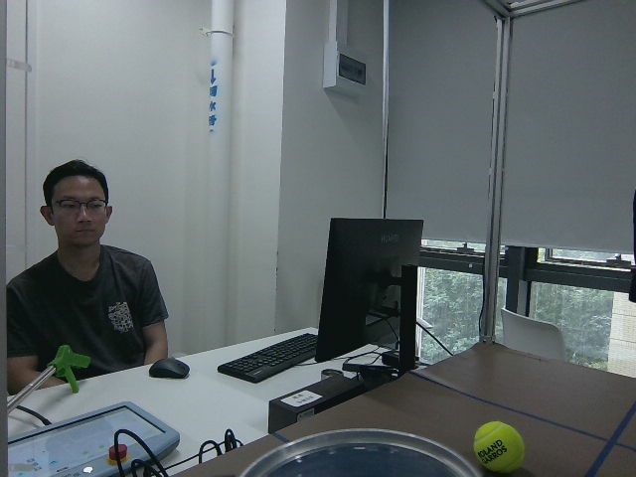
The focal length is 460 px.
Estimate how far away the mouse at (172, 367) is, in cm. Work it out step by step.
Real span ≈ 10.0 cm
Edges: (150, 367), (189, 367)
Span in pixels = 189 - 150 = 39 px
Depth = focal length * real span / span in pixels = 460 * 10.0 / 39 = 117.9 cm
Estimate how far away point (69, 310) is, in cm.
139.2
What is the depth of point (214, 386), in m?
1.171
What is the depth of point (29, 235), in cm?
210.4
